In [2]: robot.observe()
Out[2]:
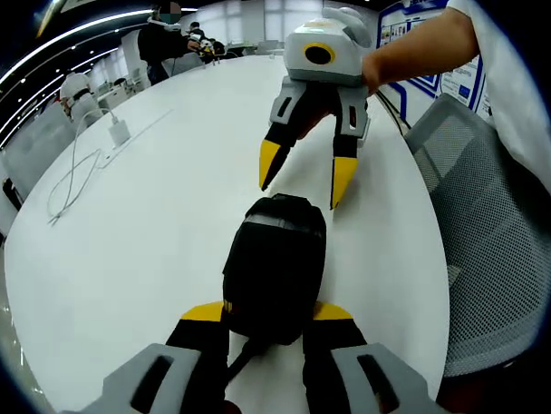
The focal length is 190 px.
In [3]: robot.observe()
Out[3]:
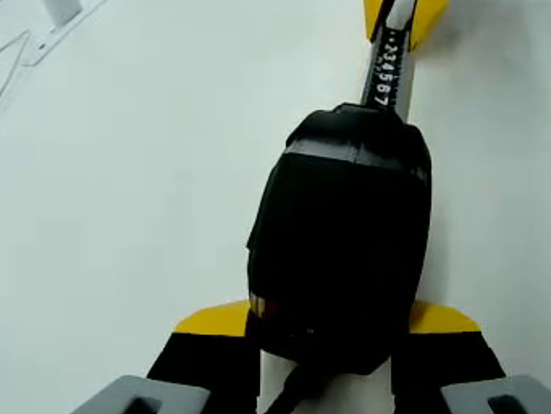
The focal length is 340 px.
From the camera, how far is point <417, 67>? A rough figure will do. 21 cm
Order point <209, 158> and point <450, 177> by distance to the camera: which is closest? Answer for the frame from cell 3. point <450, 177>
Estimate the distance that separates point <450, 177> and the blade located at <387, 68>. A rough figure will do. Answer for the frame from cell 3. 8 cm
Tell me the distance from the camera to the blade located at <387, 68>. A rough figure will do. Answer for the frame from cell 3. 20 cm
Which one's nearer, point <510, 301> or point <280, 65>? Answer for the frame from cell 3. point <510, 301>
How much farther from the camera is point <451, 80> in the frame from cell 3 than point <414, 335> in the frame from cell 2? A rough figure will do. 9 cm
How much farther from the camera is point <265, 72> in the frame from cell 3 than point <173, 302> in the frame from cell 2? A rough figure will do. 9 cm
